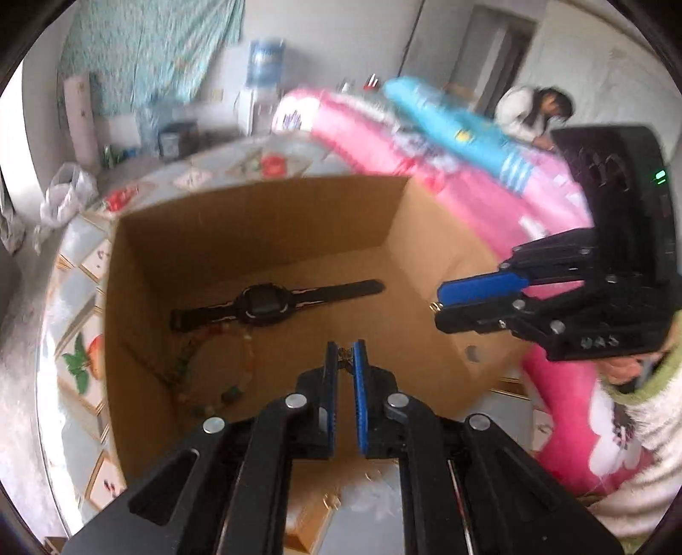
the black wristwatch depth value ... 243 mm
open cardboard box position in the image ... (431, 239)
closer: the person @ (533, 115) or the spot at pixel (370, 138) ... the spot at pixel (370, 138)
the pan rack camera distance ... can't see any pan rack
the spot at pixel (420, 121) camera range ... 638 mm
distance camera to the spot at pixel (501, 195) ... 522 mm
